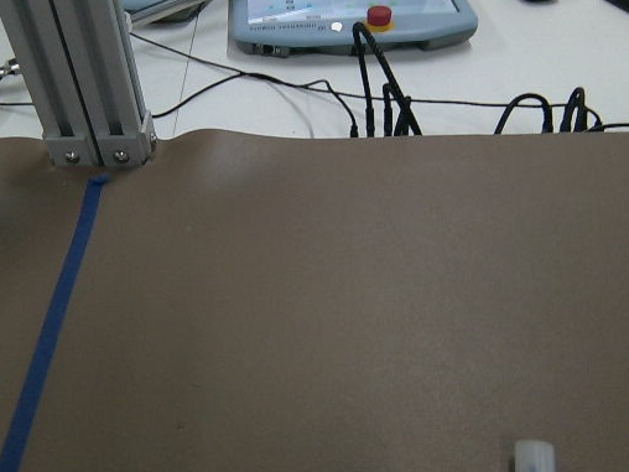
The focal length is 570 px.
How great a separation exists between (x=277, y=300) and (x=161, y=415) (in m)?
0.085

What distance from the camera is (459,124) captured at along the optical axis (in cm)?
60.0

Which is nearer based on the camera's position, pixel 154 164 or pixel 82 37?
pixel 82 37

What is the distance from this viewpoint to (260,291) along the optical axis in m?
0.316

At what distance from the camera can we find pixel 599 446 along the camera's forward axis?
0.262 metres

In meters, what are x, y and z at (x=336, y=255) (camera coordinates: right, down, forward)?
(0.013, 0.012, 0.336)

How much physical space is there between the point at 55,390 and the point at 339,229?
17.9 cm

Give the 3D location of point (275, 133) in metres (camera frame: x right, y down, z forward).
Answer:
(-0.041, -0.107, 0.592)

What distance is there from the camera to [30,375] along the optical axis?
278 mm

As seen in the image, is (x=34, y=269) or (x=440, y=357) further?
(x=34, y=269)

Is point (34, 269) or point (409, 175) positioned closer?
point (34, 269)

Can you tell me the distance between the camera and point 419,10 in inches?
28.31

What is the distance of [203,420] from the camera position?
0.871 feet

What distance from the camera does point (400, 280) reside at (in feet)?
1.063

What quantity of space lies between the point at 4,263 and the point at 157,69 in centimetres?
41.1

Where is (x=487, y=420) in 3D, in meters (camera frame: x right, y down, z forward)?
(0.079, 0.085, 0.269)

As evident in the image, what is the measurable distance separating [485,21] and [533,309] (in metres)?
0.561

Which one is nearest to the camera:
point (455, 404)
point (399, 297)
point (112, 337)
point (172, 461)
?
point (172, 461)

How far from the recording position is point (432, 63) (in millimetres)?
684

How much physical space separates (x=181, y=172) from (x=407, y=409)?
0.212 meters

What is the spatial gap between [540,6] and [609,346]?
0.636m

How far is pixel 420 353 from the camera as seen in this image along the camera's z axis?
0.959 ft

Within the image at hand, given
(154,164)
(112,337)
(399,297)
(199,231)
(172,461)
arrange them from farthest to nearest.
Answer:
(154,164) > (199,231) > (399,297) > (112,337) > (172,461)
